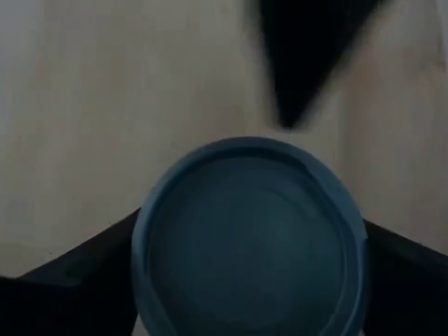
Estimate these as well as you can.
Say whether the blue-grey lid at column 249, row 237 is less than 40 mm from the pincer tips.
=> Yes.
